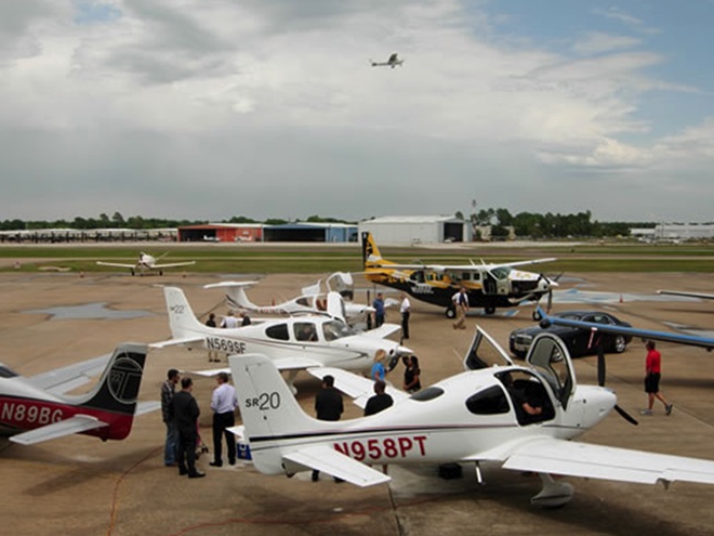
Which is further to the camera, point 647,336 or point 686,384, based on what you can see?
point 686,384

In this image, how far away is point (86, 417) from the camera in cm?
1015

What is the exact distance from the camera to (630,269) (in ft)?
195

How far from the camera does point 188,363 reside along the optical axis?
60.3ft

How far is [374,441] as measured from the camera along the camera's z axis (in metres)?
8.43

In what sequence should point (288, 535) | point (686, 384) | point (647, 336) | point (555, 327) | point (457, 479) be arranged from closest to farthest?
point (288, 535) < point (457, 479) < point (647, 336) < point (686, 384) < point (555, 327)

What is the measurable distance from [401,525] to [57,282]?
44.7 meters

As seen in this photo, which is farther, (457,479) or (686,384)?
(686,384)

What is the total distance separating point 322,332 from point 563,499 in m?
7.11

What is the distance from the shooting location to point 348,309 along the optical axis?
23.5 metres

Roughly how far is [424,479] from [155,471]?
4.20 metres

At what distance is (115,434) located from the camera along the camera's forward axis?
10.3 m

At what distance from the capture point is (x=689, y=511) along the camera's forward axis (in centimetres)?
865

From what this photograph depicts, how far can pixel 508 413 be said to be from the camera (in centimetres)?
894

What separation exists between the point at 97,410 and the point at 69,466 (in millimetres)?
1090

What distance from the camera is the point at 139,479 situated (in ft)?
32.3

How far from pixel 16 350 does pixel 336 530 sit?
16.3m

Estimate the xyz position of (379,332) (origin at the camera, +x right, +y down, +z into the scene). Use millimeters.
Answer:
(571, 1681, 16872)

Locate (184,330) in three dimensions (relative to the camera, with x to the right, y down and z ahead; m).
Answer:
(-4.28, 1.56, 16.08)

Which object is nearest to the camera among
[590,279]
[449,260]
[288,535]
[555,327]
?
[288,535]

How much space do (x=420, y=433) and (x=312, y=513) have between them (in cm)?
177

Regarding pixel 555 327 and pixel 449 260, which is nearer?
pixel 555 327

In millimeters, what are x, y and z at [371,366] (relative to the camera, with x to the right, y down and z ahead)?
(324, 2202, 14578)
